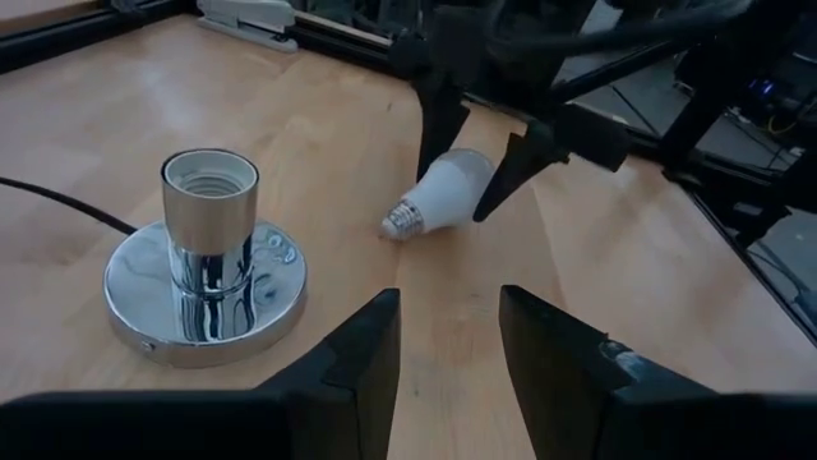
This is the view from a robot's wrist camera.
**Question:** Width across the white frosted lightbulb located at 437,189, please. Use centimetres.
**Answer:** roughly 4.6 cm

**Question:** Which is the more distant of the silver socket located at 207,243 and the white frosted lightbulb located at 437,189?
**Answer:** That would be the white frosted lightbulb.

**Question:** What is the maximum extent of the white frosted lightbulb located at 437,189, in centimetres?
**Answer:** About 8.4 cm.

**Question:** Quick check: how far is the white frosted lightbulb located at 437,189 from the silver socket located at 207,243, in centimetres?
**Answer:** Approximately 15.8 cm.

